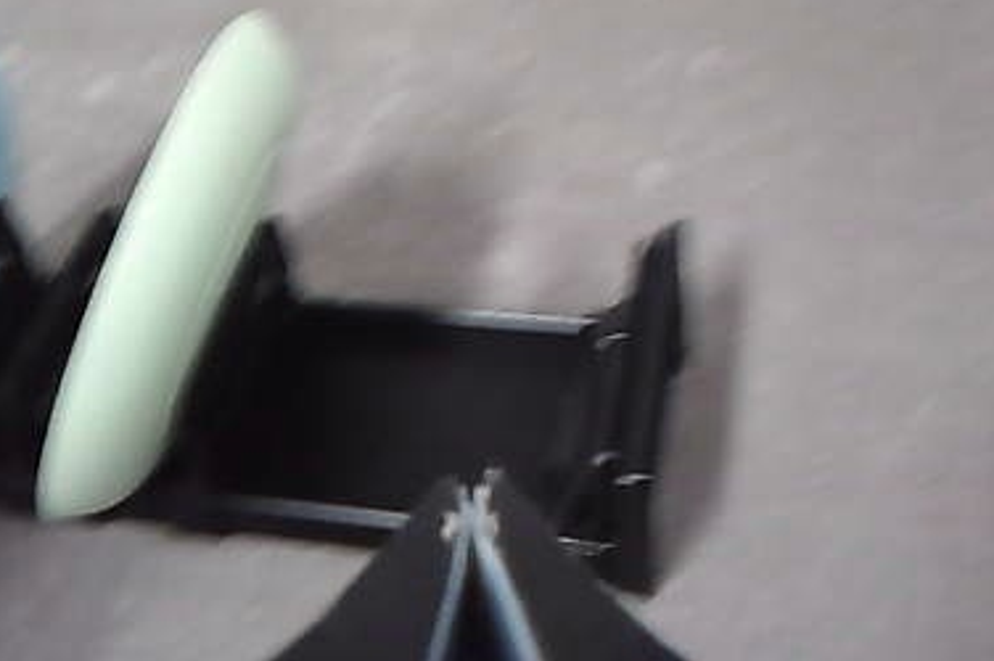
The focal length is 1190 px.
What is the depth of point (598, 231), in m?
0.568
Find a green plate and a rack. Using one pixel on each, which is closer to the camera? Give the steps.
Green plate: pixel (167, 257), depth ~ 36.1 cm
Rack: pixel (429, 403), depth ~ 50.8 cm
Comparison: 36.1 < 50.8
Answer: green plate
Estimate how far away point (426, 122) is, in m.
0.638
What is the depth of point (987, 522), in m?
0.439
